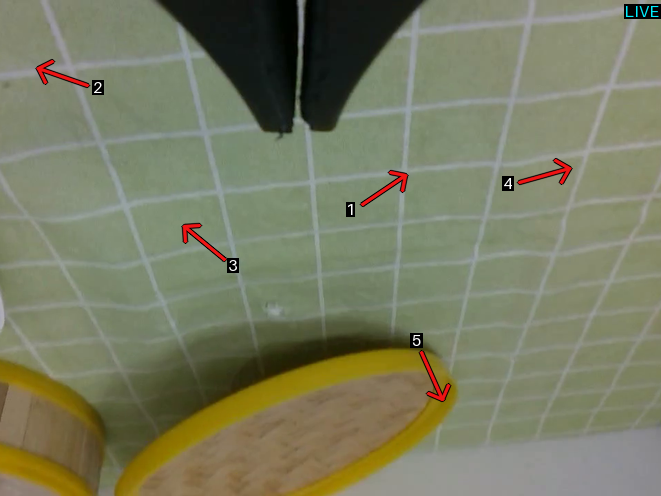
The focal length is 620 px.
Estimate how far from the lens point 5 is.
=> About 0.484 m
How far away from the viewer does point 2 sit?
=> About 0.250 m
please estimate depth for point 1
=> About 0.316 m
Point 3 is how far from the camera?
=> About 0.327 m
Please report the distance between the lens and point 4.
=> About 0.323 m
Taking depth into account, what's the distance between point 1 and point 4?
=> About 0.085 m
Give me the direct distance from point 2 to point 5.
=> About 0.364 m
